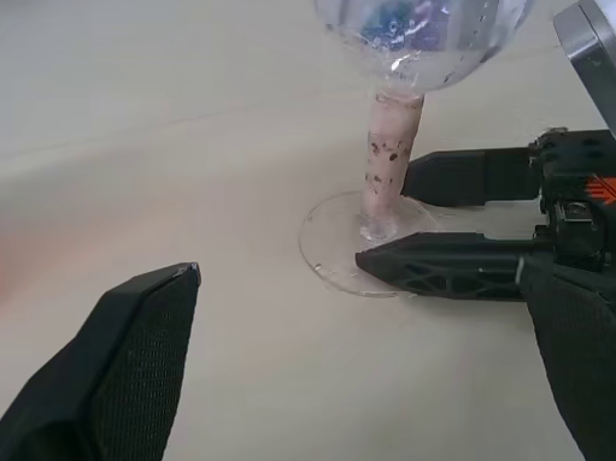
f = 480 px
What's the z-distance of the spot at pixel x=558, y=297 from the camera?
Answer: Roughly 0.08 metres
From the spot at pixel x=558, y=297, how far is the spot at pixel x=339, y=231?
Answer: Roughly 0.15 metres
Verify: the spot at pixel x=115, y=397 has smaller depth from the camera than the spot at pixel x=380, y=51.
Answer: Yes
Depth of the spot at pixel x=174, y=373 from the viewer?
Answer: Roughly 0.09 metres
